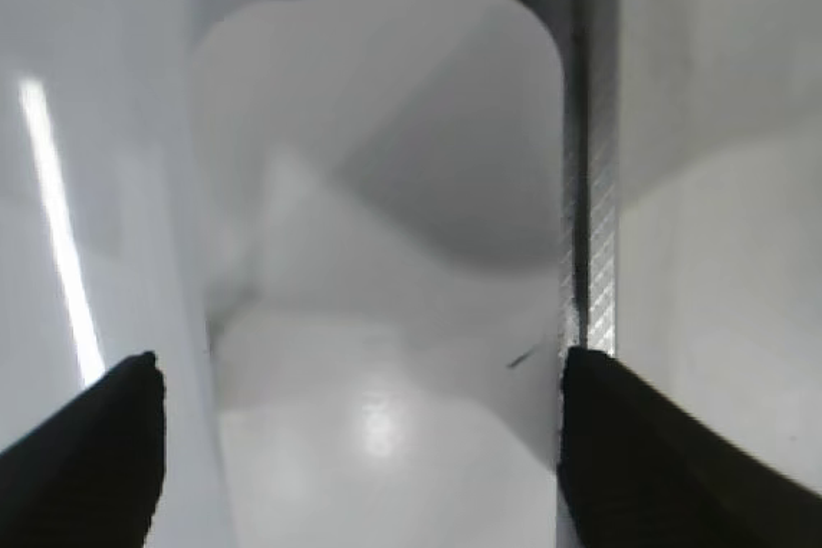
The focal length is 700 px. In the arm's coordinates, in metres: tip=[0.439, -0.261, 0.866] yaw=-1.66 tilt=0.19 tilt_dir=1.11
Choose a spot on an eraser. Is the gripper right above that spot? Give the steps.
Eraser: at (377, 289)
Where the gripper would land: (359, 394)
Offset right in the image ≈ 0.002 m
Offset up in the image ≈ 0.019 m
Image right, in the arm's axes = (cos(yaw), sin(yaw)) = (cos(-1.66), sin(-1.66)) = (-0.089, -0.996)
Image up, in the arm's axes = (-sin(yaw), cos(yaw)) = (0.996, -0.089)
Move = offset right × image right + offset up × image up = 0.002 × (-0.089, -0.996) + 0.019 × (0.996, -0.089) = (0.019, -0.004) m
Target = tip + move = (0.439, -0.261) + (0.019, -0.004) = (0.458, -0.265) m
Length of the move = √(0.019² + (-0.004)²) = 0.019 m
Lined up (within 0.02 m)? 0.019 < 0.02, so yes
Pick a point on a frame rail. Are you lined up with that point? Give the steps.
Frame rail: at (587, 144)
Where the gripper would land: (359, 394)
Offset right in the image ≈ 0.040 m
Offset up in the image ≈ 0.037 m
Image right, in the arm's axes = (cos(yaw), sin(yaw)) = (cos(-1.66), sin(-1.66)) = (-0.089, -0.996)
Image up, in the arm's axes = (-sin(yaw), cos(yaw)) = (0.996, -0.089)
Move = offset right × image right + offset up × image up = 0.040 × (-0.089, -0.996) + 0.037 × (0.996, -0.089) = (0.033, -0.043) m
Target = tip + move = (0.439, -0.261) + (0.033, -0.043) = (0.472, -0.304) m
Length of the move = √(0.033² + (-0.043)²) = 0.054 m
Lined up (within 0.02 m)? 0.054 ≥ 0.02, so no
